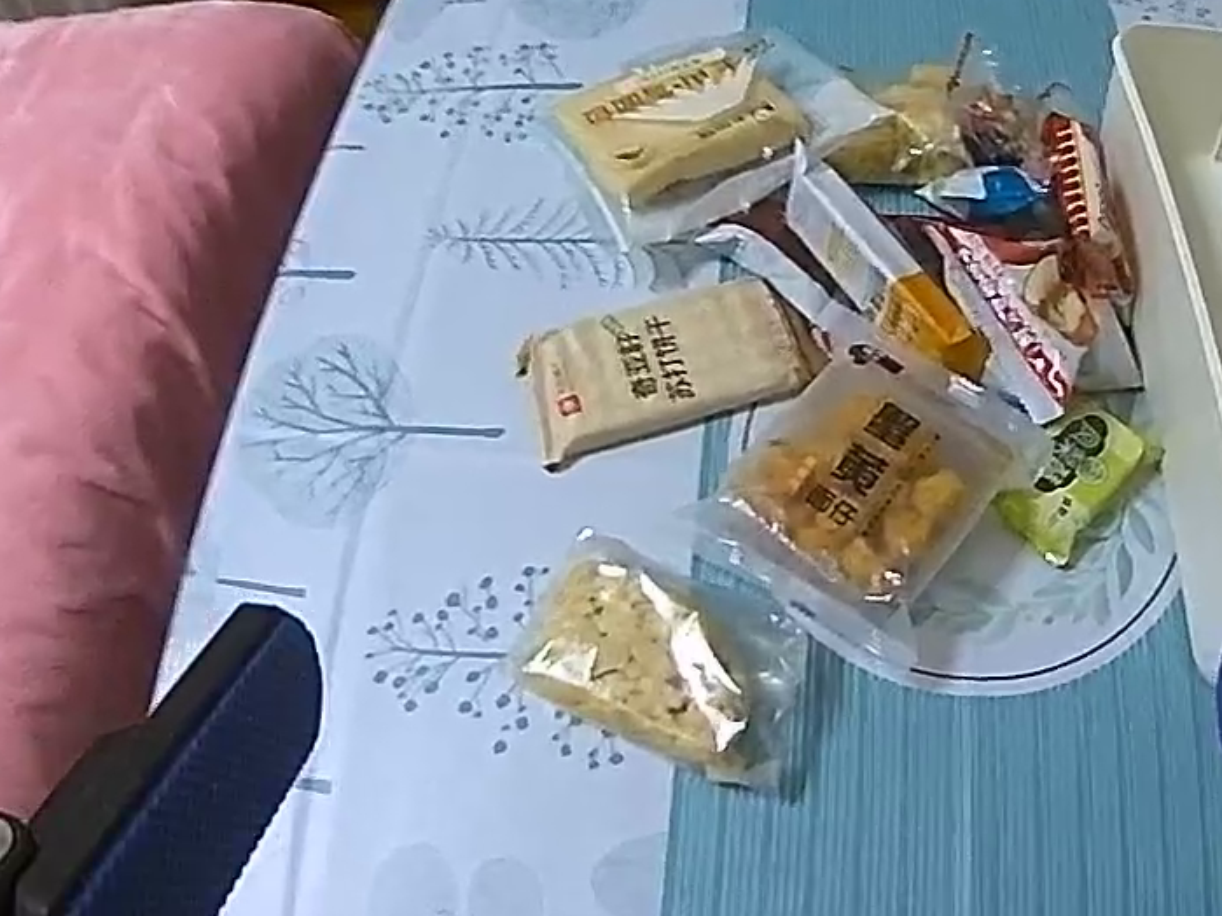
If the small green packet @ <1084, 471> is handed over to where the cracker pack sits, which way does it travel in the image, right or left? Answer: left
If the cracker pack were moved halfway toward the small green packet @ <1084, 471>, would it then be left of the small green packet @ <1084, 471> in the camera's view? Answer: yes
